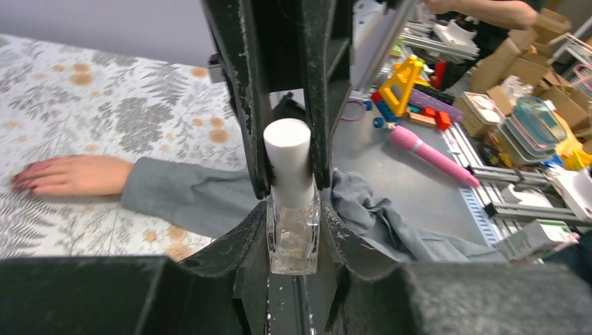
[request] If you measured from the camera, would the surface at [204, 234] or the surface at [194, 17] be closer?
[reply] surface at [204, 234]
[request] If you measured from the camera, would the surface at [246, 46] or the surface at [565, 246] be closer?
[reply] surface at [246, 46]
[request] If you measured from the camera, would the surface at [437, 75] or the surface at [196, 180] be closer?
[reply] surface at [196, 180]
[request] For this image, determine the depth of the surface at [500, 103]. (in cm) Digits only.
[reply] 255.7
